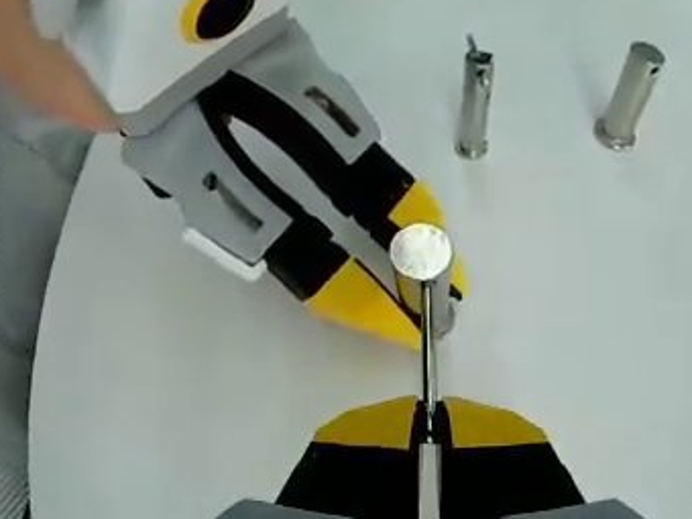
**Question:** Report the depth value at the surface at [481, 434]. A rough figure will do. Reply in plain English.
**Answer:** The distance between the lens and the surface at [481, 434] is 0.09 m.

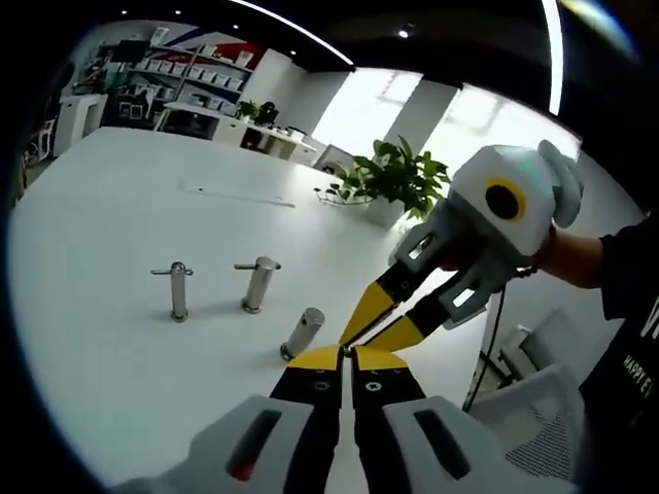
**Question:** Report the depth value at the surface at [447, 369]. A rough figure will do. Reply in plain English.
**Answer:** The distance between the lens and the surface at [447, 369] is 0.29 m.

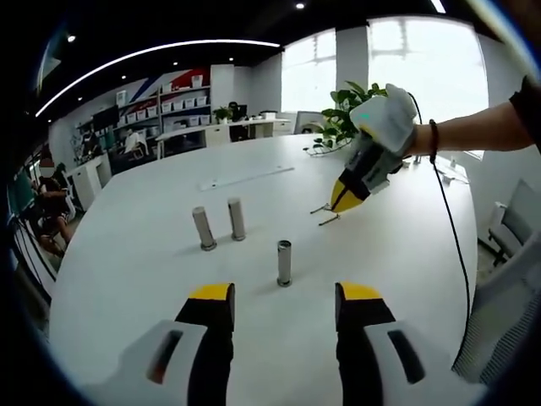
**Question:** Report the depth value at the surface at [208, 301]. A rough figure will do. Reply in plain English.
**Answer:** The distance between the lens and the surface at [208, 301] is 0.08 m.

